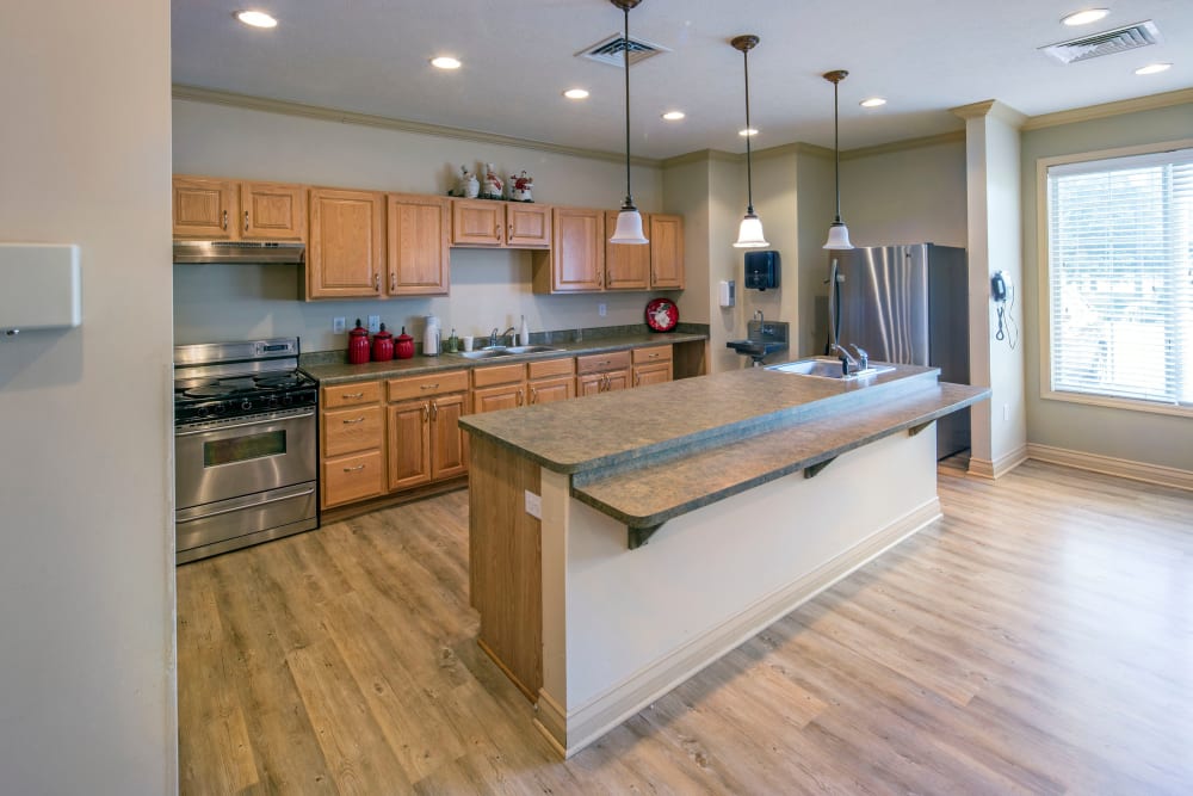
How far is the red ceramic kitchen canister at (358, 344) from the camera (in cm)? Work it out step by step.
Endpoints: (358, 318), (358, 364)
Physical size: about 31.3 cm
Apparent size = 364 - 318 = 46 px
Focal length: about 650 px
Depth = focal length * physical size / apparent size = 650 * 31.3 / 46 = 442.3 cm
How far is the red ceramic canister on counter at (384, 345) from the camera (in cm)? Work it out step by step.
Endpoints: (383, 323), (382, 362)
Physical size: about 26.5 cm
Apparent size = sqrt((383 - 382)^2 + (362 - 323)^2) = 39 px
Depth = focal length * physical size / apparent size = 650 * 26.5 / 39 = 441.7 cm
